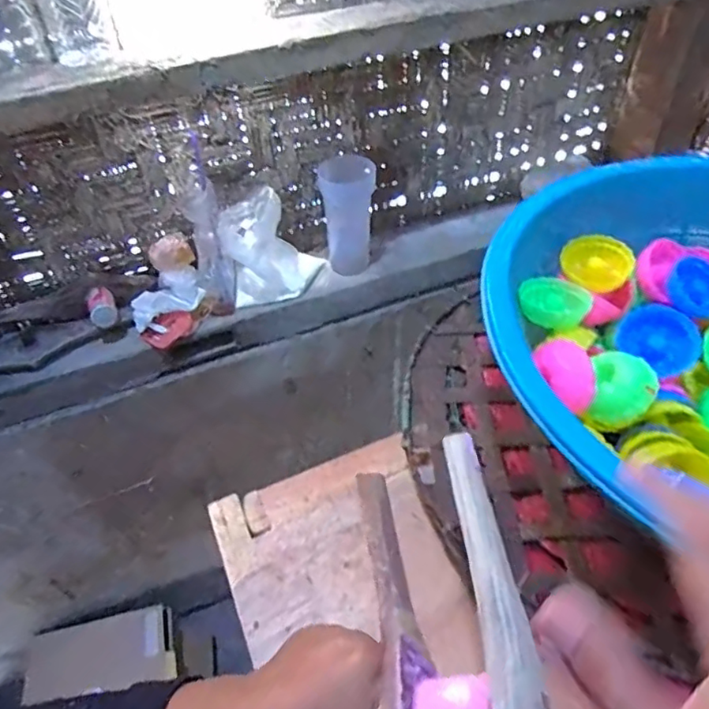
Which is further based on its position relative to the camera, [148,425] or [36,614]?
[36,614]

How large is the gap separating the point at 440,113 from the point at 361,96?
0.131 m

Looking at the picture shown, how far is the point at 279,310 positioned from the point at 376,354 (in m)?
0.207

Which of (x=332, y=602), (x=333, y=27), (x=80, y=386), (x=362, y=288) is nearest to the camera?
(x=332, y=602)

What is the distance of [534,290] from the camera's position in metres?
0.529

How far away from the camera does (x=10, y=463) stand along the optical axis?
0.750 metres

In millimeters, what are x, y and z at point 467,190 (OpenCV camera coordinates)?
(185, -273, 925)

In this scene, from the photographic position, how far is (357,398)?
3.256 feet

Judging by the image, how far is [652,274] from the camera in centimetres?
57.1

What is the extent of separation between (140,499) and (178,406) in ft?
0.677

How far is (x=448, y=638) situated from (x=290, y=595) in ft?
0.413

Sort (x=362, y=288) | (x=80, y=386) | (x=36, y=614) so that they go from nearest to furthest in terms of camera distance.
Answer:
1. (x=80, y=386)
2. (x=362, y=288)
3. (x=36, y=614)

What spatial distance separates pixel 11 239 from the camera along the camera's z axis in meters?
0.678

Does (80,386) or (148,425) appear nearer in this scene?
(80,386)

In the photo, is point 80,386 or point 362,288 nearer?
point 80,386

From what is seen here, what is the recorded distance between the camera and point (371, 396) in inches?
39.35

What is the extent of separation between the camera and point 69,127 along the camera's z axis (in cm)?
62.6

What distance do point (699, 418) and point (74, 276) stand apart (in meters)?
0.727

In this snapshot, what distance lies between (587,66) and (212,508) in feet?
2.669

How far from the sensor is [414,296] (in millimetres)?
883

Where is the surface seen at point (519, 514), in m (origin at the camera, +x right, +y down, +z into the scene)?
(0.135, 0.130, 0.504)

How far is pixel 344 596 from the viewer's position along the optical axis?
481mm

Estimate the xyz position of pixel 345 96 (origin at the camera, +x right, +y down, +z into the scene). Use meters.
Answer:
(-0.012, -0.349, 0.728)
